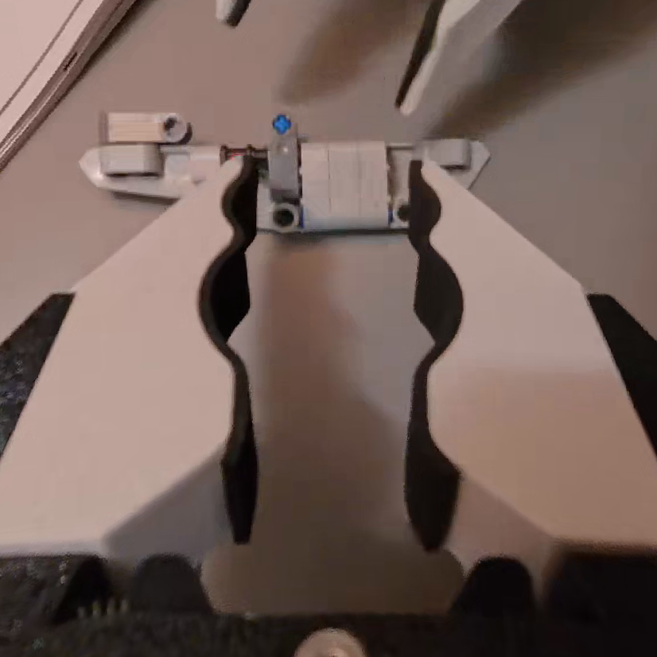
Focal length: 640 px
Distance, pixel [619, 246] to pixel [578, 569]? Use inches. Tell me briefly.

It comes to 5.2 in.

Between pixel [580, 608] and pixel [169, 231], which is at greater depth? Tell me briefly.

Pixel [169, 231] is the farther one.

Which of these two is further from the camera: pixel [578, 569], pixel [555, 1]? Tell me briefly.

Looks like pixel [555, 1].

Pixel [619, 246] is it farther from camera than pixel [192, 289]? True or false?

True.

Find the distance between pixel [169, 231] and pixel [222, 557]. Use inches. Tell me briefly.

About 3.3 in, straight-line.

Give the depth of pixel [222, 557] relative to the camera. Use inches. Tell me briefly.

6.2 in, roughly.

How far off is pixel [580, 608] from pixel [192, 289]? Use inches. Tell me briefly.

Around 2.4 in, point to point.

